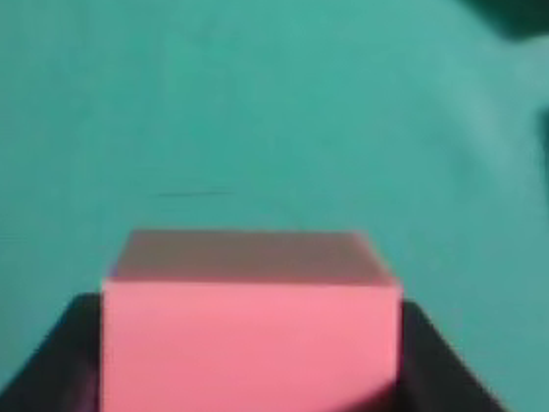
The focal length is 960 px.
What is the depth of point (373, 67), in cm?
25.0
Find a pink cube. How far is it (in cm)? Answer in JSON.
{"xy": [249, 369], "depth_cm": 9.8}
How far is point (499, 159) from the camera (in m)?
0.248
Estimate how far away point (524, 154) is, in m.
0.247
